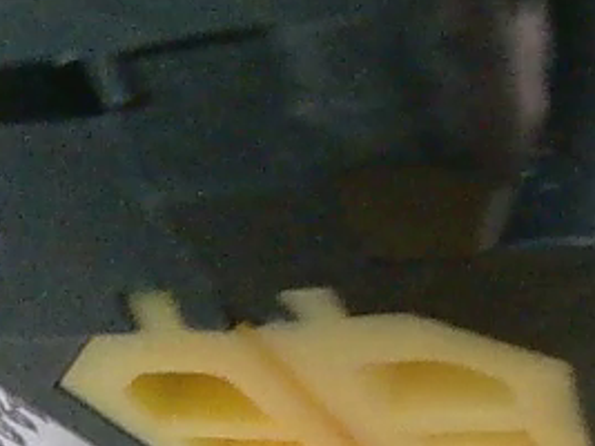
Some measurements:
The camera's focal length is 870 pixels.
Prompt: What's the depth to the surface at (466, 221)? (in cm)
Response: 4.3 cm

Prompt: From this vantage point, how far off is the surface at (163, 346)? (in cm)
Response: 6.1 cm

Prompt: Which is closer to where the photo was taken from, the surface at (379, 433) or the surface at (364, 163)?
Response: the surface at (364, 163)

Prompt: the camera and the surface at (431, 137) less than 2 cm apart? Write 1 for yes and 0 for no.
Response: 0

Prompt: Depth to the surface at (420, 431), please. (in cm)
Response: 6.5 cm

